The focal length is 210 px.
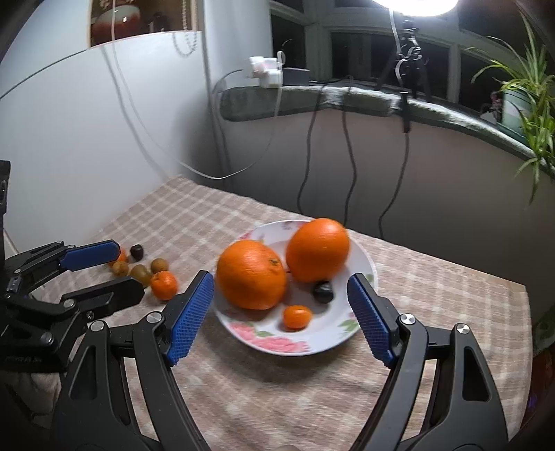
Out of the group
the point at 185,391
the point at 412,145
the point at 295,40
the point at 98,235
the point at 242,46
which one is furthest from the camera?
the point at 295,40

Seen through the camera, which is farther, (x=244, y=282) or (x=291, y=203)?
(x=291, y=203)

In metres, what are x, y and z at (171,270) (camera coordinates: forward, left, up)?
(0.272, 0.153, -0.072)

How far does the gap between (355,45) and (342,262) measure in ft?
4.001

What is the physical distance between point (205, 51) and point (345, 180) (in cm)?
50.0

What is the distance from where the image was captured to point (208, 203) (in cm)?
39.9

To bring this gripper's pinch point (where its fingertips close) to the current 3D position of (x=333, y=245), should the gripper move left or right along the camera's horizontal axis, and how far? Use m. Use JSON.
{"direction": "right", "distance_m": 0.053}

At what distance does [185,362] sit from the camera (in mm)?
167

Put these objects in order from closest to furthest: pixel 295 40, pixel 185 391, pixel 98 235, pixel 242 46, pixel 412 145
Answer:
pixel 185 391 → pixel 412 145 → pixel 98 235 → pixel 242 46 → pixel 295 40

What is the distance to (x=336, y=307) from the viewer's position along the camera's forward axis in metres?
0.206

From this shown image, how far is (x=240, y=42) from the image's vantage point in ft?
1.590

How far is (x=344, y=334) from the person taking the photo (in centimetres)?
16.2

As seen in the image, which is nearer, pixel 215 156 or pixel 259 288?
pixel 259 288

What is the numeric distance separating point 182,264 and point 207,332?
0.381 ft

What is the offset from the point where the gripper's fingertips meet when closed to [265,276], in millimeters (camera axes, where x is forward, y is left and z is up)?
(59, 13, -15)

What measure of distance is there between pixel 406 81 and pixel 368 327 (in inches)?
16.32

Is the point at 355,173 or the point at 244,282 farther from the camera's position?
the point at 355,173

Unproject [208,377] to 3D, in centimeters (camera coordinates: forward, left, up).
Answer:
(15.6, 6.8, -15.2)

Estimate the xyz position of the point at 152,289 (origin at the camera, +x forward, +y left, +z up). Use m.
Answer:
(0.220, 0.156, -0.087)

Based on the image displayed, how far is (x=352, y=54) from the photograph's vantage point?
2.845ft

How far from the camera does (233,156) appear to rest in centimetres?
58.2

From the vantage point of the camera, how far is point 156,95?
37.7 cm

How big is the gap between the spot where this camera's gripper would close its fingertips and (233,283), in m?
0.071

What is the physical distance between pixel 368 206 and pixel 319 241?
0.852 feet

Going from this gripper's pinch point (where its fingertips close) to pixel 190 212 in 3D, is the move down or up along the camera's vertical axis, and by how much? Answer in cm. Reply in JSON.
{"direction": "up", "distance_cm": 4.9}

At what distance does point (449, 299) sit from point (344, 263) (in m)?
0.161

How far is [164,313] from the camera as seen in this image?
76 mm
